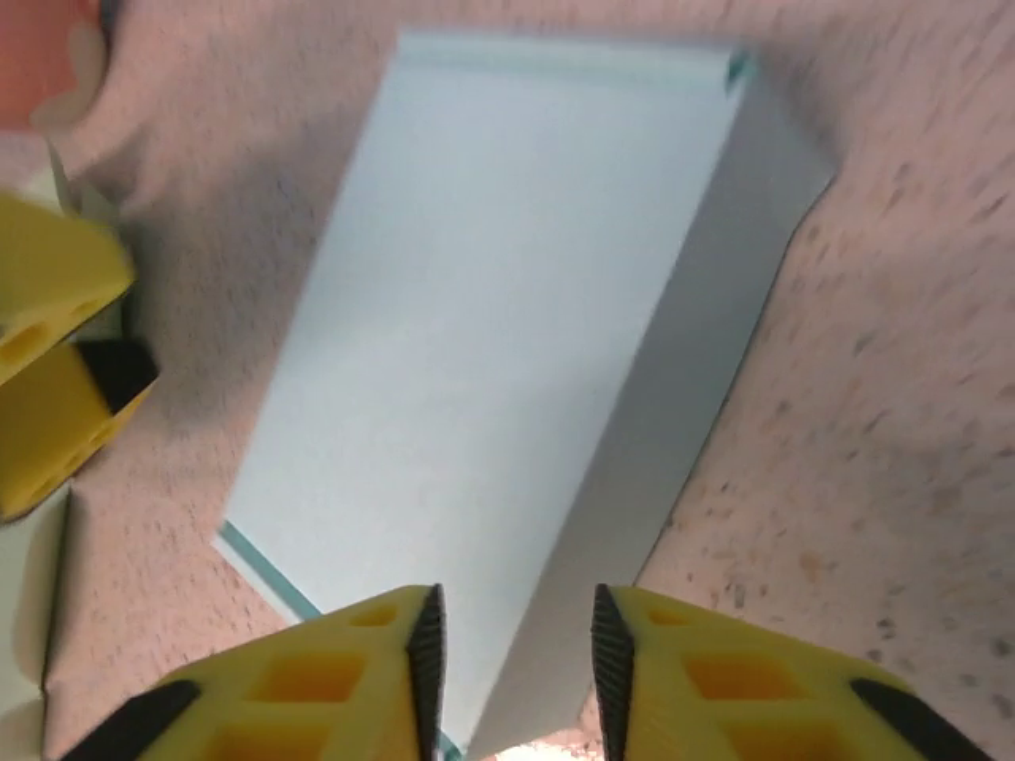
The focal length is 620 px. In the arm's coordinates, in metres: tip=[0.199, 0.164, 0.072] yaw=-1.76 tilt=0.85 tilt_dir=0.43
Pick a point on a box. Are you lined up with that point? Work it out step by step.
Box: at (508, 349)
Where the gripper would land if lowered vertically: (673, 578)
Error right in the image ≈ -0.018 m
Error up in the image ≈ 0.050 m
Image right, in the arm's axes = (cos(yaw), sin(yaw)) = (cos(-1.76), sin(-1.76)) = (-0.188, -0.982)
Image up, in the arm's axes = (-sin(yaw), cos(yaw)) = (0.982, -0.188)
Move = error right * image right + error up * image up = -0.018 * (-0.188, -0.982) + 0.050 * (0.982, -0.188) = (0.052, 0.008) m
Target = tip + move = (0.199, 0.164) + (0.052, 0.008) = (0.251, 0.172) m
Distance to move = sqrt(0.052^2 + 0.008^2) = 0.053 m
Lined up (within 0.02 m)? 0.053 >= 0.02, so no
